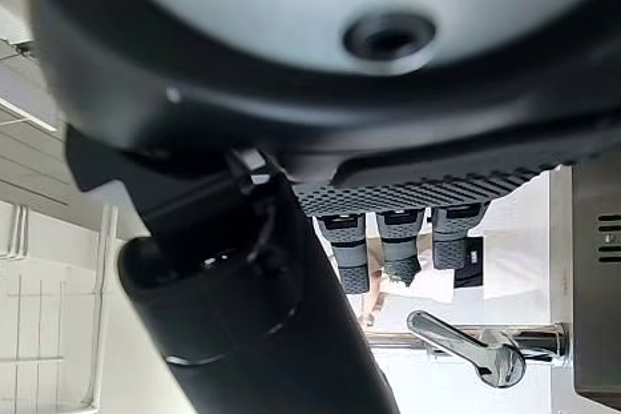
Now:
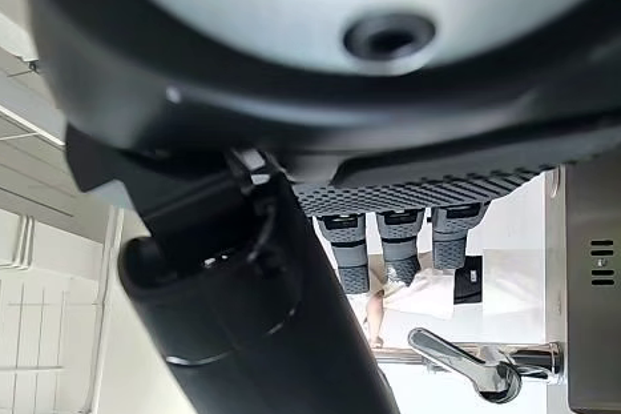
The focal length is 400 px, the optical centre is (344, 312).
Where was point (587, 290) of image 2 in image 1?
[593, 268]
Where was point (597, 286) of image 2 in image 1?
[605, 264]
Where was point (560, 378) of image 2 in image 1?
[565, 360]
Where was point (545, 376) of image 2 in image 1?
[550, 358]
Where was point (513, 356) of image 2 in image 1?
[517, 338]
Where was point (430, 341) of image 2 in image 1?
[430, 324]
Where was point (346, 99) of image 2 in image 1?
on the gripper
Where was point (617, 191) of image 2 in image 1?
out of view
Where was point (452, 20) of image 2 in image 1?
on the gripper
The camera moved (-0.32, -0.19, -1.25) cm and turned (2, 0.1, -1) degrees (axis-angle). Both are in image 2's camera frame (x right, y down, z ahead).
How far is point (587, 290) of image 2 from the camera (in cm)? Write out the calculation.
In image 1: (593, 268)
Lens distortion: small
With the camera's turn undone = (593, 268) rotated by (-2, -0.1, 1) degrees = (592, 286)
Parallax in x = 592 - 587 = 5 px, too small to triangulate
Depth ~ 36.7 cm
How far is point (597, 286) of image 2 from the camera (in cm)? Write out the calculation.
In image 1: (605, 264)
Lens distortion: small
With the camera's turn undone = (605, 264) rotated by (-2, -0.1, 1) degrees = (604, 283)
Parallax in x = 604 - 597 = 7 px, too small to triangulate
Depth ~ 36.5 cm
